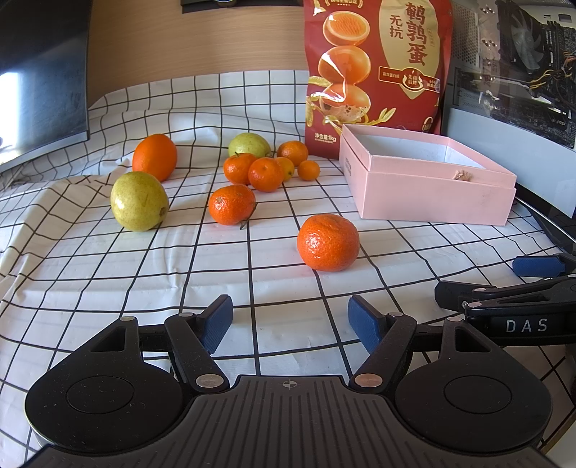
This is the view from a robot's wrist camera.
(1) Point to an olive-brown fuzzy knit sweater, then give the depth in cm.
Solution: Can't see any olive-brown fuzzy knit sweater.
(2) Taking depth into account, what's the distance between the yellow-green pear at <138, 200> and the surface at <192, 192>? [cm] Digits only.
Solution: 11.5
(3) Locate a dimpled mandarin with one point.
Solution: <327, 241>
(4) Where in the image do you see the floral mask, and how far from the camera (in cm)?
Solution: Not in frame.
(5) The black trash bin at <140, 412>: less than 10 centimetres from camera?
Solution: No black trash bin in this image.
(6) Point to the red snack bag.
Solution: <374, 64>
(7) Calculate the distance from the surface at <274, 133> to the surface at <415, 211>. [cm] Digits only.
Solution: 29.8
